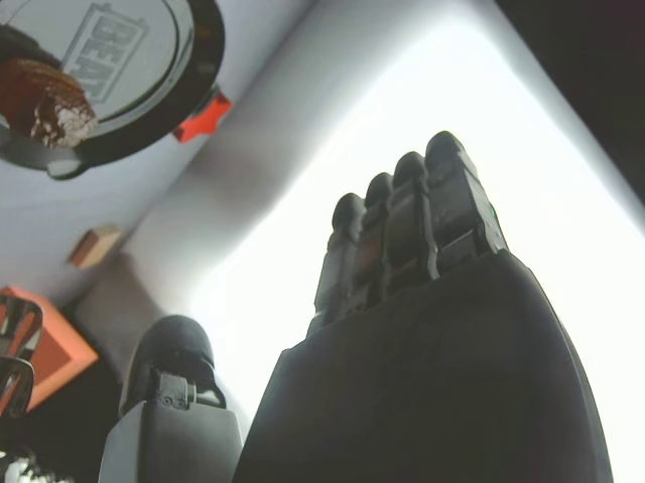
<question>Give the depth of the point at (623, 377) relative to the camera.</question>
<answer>approx. 14.8 in</answer>
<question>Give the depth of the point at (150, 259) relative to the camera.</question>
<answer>approx. 17.9 in</answer>
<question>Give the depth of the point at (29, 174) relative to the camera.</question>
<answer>approx. 9.3 in</answer>
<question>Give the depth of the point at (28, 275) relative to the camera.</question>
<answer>approx. 13.4 in</answer>
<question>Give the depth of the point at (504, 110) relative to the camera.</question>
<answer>approx. 12.4 in</answer>
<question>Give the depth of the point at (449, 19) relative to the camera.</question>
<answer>approx. 11.8 in</answer>
